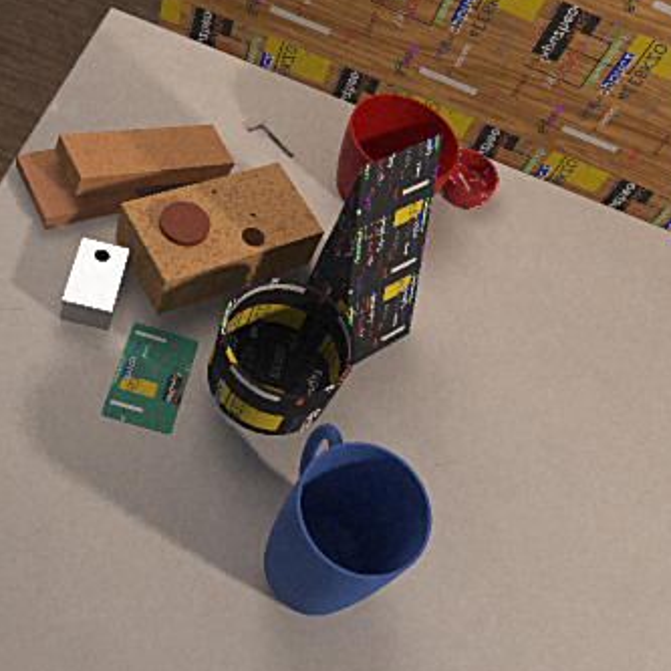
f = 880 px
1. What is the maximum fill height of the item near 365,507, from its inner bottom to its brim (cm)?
11
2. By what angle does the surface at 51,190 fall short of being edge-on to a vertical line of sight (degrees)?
90
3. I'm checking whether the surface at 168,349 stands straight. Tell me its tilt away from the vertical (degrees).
90
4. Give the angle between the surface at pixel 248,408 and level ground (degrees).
89
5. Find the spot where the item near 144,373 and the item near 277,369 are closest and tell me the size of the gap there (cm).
1
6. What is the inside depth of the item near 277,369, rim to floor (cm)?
6
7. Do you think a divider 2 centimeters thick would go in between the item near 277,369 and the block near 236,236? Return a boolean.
true
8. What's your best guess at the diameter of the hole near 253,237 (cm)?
2
